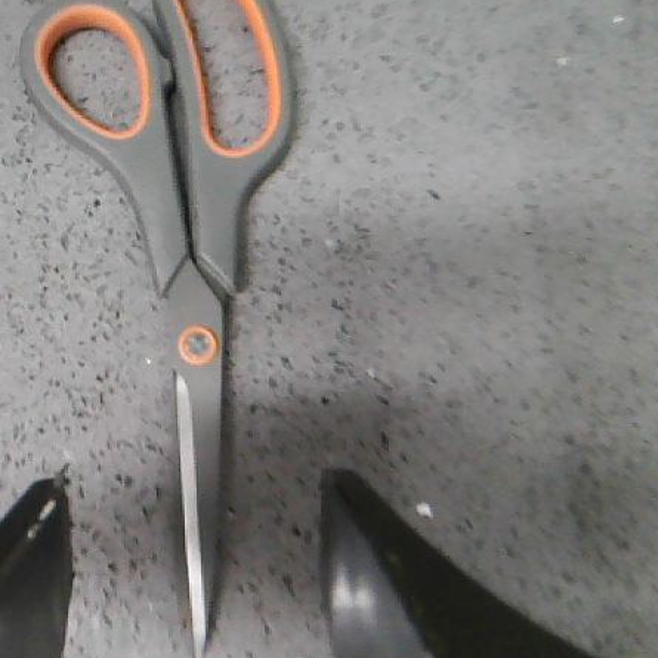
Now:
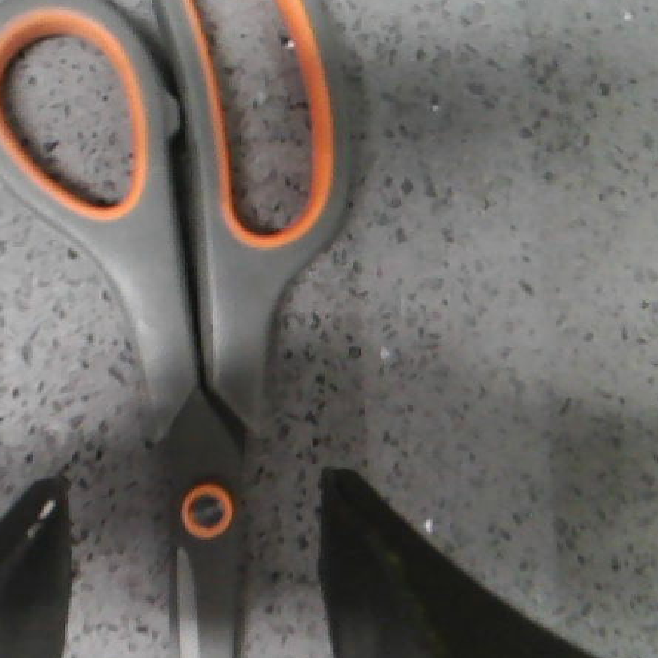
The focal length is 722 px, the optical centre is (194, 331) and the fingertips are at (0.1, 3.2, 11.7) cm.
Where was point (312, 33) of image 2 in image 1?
[263, 19]
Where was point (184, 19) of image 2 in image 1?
[172, 7]
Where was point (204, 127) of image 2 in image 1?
[188, 74]
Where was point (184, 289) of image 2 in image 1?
[178, 193]
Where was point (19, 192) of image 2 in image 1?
[60, 122]
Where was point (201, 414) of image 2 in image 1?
[192, 277]
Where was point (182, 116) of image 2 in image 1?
[173, 72]
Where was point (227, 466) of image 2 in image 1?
[211, 314]
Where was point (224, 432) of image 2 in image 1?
[208, 290]
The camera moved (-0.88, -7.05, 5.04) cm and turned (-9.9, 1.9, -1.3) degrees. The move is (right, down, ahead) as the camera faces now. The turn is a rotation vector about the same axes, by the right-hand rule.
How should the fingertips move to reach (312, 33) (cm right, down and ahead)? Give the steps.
Same point in image 1: (263, 19)
Lens distortion: small
With the camera's turn undone = (263, 19) rotated by (9.9, -1.9, 1.3) degrees = (254, -140)
Parallax in y = -140 - 33 = -173 px
Pixels from centre = -140 - 331 = -471 px
Depth = (focal length × move down - pixels from centre × move ahead) / parallax = (722 × (-7.05) - (-471) × 5.04) / (-173) = (-5090.1 - (-2373.84)) / (-173) = -2716.26 / (-173) = 15.7 cm
Right of the camera = (x - centre x) × depth / focal length = (312 - 194) × 15.7 / 722 = 2.6 cm
Down from the camera = (y - centre y) × depth / focal length = (33 - 331) × 15.7 / 722 = -6.5 cm
Offset = (right, down, depth) - fingertips = (2.6, -6.5, 15.7) - (0.1, 3.2, 11.7) = (2.5, -9.7, 4.0) cm
Between the fingers? no
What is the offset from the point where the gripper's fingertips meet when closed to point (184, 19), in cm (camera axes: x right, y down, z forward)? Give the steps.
Same point in image 1: (172, 7)
Lens distortion: small
With the camera's turn undone = (172, 7) rotated by (9.9, -1.9, 1.3) degrees = (154, -159)
Parallax in y = -159 - 19 = -178 px
Pixels from centre = -159 - 331 = -490 px
Depth = (focal length × move down - pixels from centre × move ahead) / parallax = (722 × (-7.05) - (-490) × 5.04) / (-178) = (-5090.1 - (-2469.6)) / (-178) = -2620.5 / (-178) = 14.7 cm
Right of the camera = (x - centre x) × depth / focal length = (184 - 194) × 14.7 / 722 = -0.2 cm
Down from the camera = (y - centre y) × depth / focal length = (19 - 331) × 14.7 / 722 = -6.4 cm
Offset = (right, down, depth) - fingertips = (-0.2, -6.4, 14.7) - (0.1, 3.2, 11.7) = (-0.3, -9.6, 3.0) cm
Between the fingers? no
